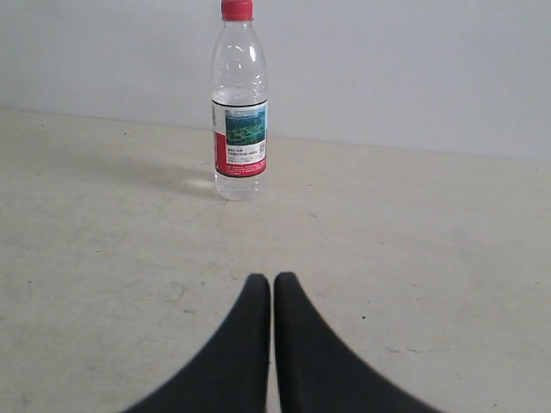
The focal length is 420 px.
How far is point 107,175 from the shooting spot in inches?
22.84

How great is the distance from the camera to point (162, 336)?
1.134 feet

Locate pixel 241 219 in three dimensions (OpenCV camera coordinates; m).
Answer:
(-0.038, 0.036, 0.493)

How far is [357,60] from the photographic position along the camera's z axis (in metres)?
0.612

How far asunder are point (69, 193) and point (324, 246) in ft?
1.070

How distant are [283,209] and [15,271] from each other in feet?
0.930

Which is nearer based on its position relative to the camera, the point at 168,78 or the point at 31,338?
the point at 31,338

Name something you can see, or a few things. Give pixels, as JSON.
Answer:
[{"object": "water bottle", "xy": [238, 103]}]

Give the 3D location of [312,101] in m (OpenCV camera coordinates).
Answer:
(0.060, -0.135, 0.659)

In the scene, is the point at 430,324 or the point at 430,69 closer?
the point at 430,324

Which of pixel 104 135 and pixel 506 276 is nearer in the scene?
pixel 506 276

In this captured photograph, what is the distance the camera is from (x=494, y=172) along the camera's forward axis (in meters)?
0.608

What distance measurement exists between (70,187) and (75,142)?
0.487ft

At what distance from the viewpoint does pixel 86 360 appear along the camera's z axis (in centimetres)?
32.6

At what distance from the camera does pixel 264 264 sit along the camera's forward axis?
42.5 cm

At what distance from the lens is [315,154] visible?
0.650 m

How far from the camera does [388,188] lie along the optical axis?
563 mm

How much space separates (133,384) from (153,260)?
0.139 m
